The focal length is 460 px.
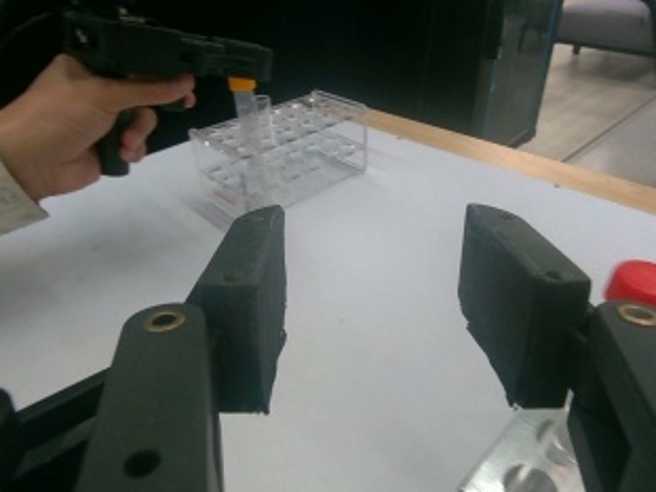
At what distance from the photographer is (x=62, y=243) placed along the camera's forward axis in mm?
411

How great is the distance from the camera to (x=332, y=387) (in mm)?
272

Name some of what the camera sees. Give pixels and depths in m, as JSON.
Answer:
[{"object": "rack", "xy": [279, 153], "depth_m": 0.408}]

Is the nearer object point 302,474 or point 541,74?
point 302,474

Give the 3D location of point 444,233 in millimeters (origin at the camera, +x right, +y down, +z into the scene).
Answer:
(102, -11, 398)

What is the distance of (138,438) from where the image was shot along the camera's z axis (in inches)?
1.96

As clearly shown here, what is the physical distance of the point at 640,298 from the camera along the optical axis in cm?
13.6

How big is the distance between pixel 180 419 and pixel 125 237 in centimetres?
39.9

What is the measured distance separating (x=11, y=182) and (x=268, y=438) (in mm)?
229

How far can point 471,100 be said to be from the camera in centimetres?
154.8

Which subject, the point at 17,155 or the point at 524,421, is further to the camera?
the point at 17,155

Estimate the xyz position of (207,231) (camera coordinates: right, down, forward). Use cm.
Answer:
(-10.8, -1.3, 41.8)

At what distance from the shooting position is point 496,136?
1.81m

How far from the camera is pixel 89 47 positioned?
0.28 meters

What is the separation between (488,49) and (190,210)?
1339 mm

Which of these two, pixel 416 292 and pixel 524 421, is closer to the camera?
pixel 524 421

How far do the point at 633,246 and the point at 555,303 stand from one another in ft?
1.20

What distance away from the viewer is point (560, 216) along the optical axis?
411 millimetres
